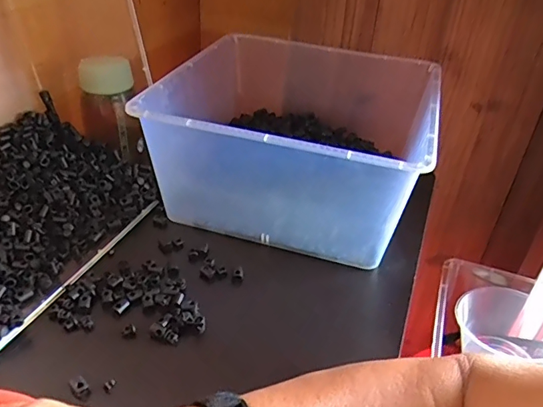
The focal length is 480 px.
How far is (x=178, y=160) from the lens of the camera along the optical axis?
1.616 feet

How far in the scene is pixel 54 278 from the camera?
0.457 meters

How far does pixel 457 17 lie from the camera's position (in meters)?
0.606

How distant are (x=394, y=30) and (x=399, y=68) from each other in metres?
0.054

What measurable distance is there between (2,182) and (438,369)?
0.447 meters

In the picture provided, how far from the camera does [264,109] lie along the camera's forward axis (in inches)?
28.46

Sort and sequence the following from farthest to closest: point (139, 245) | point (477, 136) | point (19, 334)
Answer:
1. point (477, 136)
2. point (139, 245)
3. point (19, 334)

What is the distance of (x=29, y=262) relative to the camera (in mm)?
460

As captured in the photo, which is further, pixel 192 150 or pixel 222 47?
pixel 222 47

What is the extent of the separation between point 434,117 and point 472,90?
0.236 m

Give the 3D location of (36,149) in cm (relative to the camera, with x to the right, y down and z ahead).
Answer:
(-26.9, -6.2, 55.1)

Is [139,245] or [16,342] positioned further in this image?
[139,245]

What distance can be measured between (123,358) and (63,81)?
415mm

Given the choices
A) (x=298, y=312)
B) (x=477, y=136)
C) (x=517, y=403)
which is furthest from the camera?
(x=477, y=136)

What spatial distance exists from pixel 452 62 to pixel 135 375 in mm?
545

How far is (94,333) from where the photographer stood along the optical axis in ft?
1.387

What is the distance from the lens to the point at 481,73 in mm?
642

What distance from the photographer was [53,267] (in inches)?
18.14

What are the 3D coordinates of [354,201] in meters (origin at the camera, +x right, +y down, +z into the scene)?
(0.079, -0.002, 0.459)

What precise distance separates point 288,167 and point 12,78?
1.087ft

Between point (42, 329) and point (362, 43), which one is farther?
point (362, 43)

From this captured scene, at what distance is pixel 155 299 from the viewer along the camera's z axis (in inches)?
17.66

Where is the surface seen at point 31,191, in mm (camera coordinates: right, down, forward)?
(-254, -13, 511)
